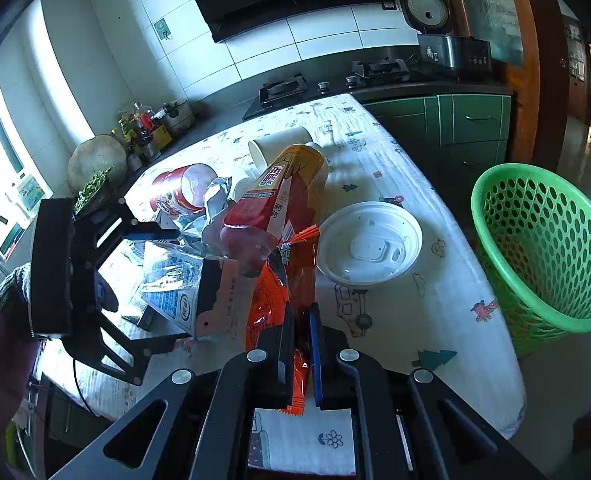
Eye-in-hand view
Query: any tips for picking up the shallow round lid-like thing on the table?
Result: Grip it gently by the rim, since it looks like thin plastic that could bend or crack.
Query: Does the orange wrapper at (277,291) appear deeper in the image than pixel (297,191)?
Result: No
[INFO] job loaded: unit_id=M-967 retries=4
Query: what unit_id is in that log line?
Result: The unit_id is M-967.
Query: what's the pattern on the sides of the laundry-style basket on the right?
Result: It's perforated all over with rows of small holes.
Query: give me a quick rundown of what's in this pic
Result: A black gripper is reaching over a kitchen table with a patterned white cover, holding or touching an orange wrapper near a pile of packaging, a can and a white round container, with a green basket to the right and a stove and counter behind.
